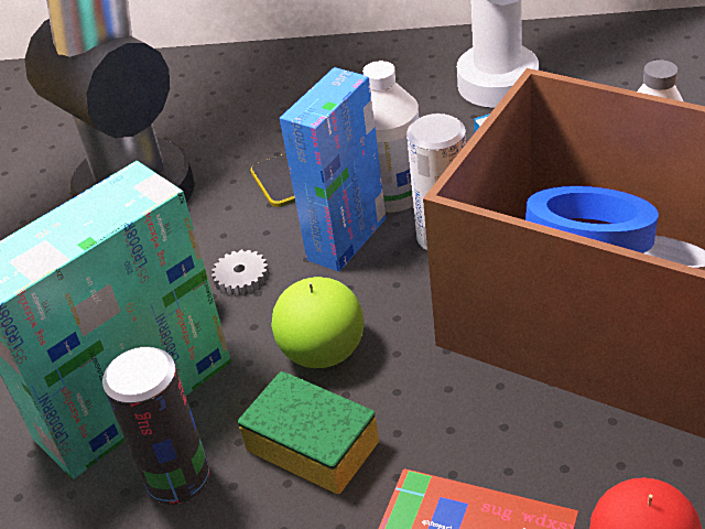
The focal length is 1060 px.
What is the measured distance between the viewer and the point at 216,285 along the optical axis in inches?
40.39

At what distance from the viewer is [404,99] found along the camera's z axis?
102.3cm

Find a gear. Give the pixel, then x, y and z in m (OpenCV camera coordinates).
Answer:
[240, 273], at (-0.107, 0.009, 1.024)

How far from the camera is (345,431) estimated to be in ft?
2.74

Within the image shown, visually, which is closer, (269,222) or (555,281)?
(555,281)

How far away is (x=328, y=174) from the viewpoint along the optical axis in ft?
3.13

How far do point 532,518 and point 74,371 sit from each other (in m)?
0.37

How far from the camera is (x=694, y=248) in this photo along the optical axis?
89.6 centimetres

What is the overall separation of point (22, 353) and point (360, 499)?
27.9cm

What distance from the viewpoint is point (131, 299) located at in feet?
2.74

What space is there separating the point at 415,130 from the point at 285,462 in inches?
12.53

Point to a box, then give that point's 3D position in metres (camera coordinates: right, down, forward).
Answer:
[93, 308], at (-0.196, 0.033, 0.812)

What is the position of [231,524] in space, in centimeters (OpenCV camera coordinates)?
(-9.4, 20.2, 83.1)

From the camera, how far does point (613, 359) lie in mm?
834

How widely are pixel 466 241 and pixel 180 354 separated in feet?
0.86

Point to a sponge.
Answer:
(310, 431)

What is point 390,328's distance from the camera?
96.5cm

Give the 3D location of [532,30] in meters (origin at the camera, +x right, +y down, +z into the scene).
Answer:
(0.224, -0.292, 1.313)

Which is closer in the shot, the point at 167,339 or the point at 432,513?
the point at 432,513

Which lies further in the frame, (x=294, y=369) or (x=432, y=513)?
(x=294, y=369)
